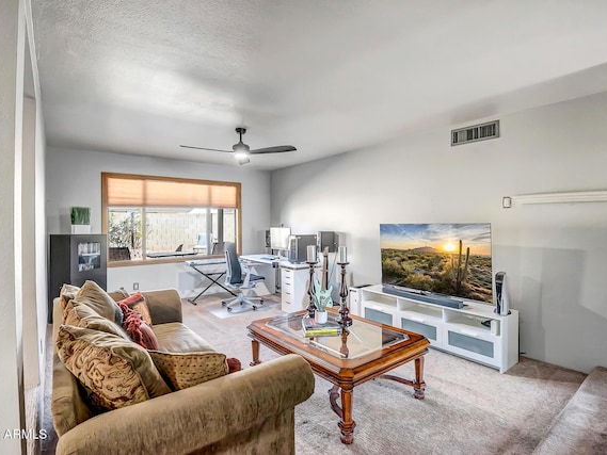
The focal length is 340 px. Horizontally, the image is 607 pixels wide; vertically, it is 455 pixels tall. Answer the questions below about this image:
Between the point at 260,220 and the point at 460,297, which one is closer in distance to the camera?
the point at 460,297

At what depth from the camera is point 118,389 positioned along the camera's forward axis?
1.26 m

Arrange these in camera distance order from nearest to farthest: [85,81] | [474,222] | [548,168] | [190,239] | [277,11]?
[277,11] < [85,81] < [548,168] < [474,222] < [190,239]

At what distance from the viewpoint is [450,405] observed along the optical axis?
2416 mm

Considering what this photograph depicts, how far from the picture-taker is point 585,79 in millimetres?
2532

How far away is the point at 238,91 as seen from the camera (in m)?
2.80

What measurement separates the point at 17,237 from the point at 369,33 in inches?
79.1

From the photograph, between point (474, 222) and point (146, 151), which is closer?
point (474, 222)

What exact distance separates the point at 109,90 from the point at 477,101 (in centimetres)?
316

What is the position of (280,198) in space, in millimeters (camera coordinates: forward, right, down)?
(6634, -453, -564)

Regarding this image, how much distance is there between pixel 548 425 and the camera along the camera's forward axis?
2.17m

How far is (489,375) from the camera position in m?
2.89

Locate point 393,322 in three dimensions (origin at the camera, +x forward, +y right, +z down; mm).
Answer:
(3800, 1018, 1074)

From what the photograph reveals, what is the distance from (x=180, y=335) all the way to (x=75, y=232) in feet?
9.97

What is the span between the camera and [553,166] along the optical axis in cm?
306

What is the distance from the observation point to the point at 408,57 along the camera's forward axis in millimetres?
2220

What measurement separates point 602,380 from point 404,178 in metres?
2.72

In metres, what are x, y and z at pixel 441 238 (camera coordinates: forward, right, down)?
(3.56, 1.47, 0.11)

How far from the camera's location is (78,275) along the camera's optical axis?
453 centimetres

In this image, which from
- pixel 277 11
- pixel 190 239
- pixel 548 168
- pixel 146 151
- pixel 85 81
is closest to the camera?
pixel 277 11

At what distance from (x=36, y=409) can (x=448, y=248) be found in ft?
11.8

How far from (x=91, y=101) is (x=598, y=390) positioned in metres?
4.70
